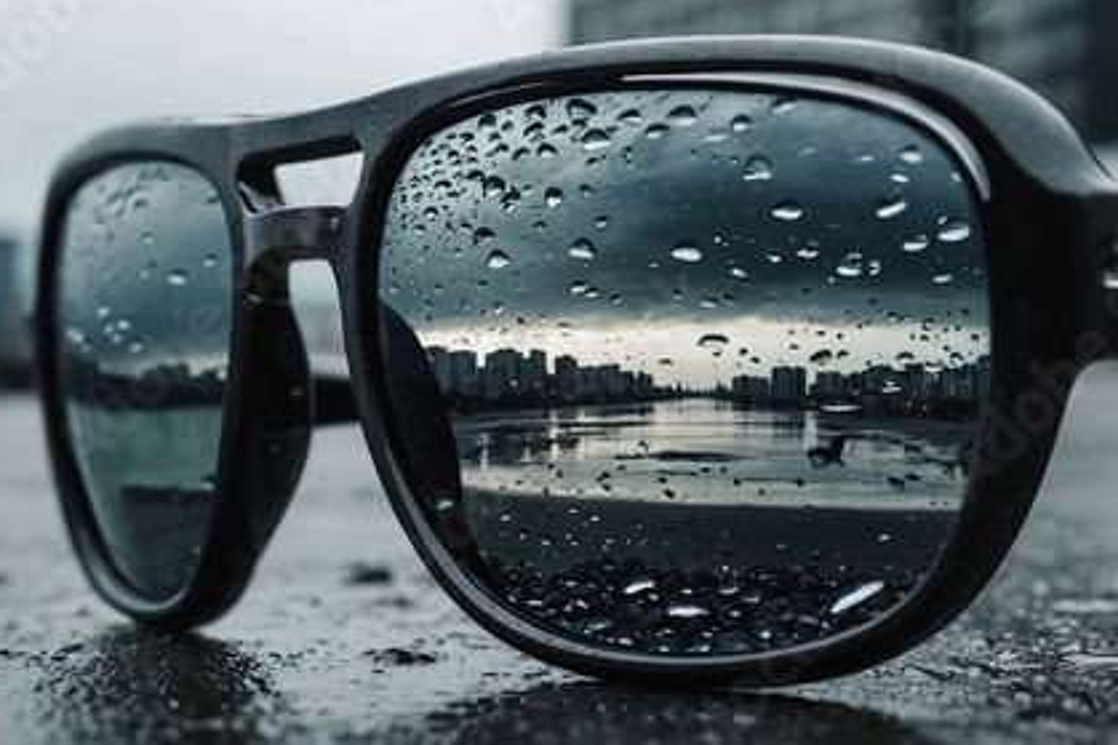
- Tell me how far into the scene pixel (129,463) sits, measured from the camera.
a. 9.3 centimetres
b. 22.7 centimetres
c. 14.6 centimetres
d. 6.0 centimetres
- b
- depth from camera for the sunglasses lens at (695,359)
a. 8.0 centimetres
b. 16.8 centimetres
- b
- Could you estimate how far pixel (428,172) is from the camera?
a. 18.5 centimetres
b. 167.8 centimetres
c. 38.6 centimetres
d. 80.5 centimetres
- a
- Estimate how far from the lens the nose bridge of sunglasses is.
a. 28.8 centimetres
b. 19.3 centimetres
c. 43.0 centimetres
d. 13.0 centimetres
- b
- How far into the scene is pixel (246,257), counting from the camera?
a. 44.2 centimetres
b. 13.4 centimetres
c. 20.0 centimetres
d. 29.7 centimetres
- c
